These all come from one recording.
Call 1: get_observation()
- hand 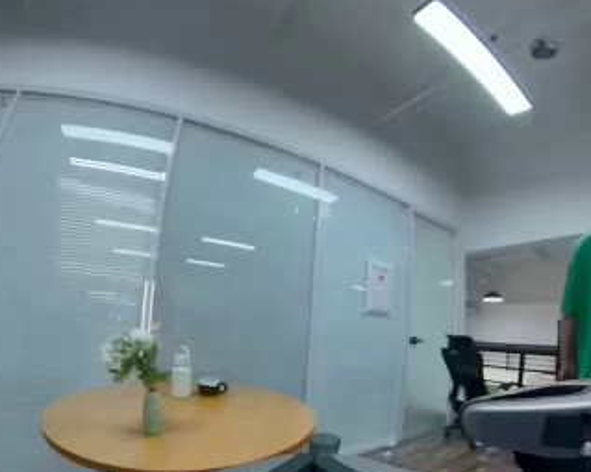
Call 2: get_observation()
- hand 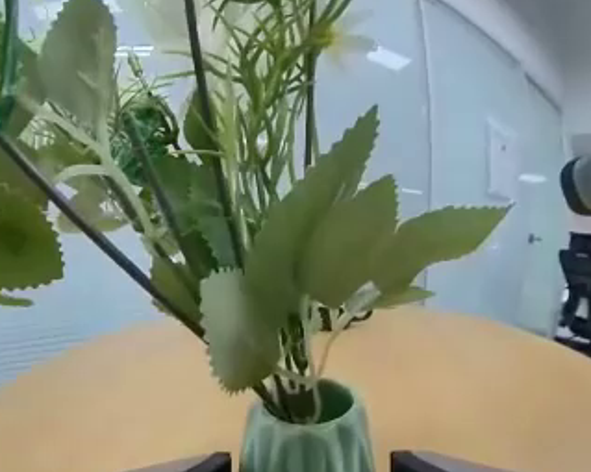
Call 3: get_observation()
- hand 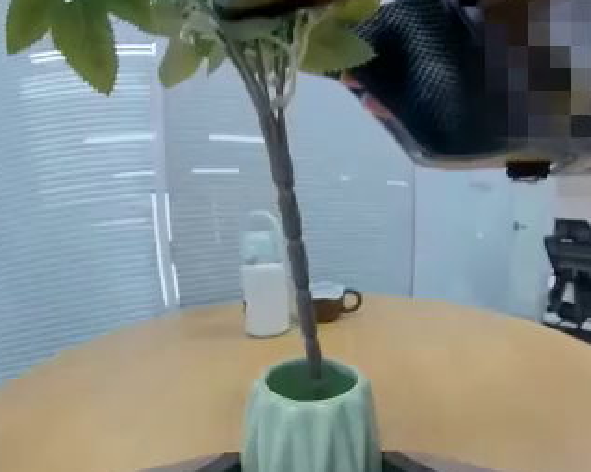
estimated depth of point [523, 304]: 1.95 meters
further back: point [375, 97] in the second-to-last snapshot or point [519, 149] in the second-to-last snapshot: point [519, 149] in the second-to-last snapshot
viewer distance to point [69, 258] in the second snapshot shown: 0.71 meters
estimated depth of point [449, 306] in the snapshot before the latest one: 1.34 meters
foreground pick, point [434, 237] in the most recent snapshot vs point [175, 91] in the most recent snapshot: point [175, 91] in the most recent snapshot
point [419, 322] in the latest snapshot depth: 0.50 meters
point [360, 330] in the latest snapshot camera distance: 0.48 meters
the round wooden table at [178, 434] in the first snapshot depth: 0.61 meters
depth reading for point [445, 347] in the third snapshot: 0.37 meters
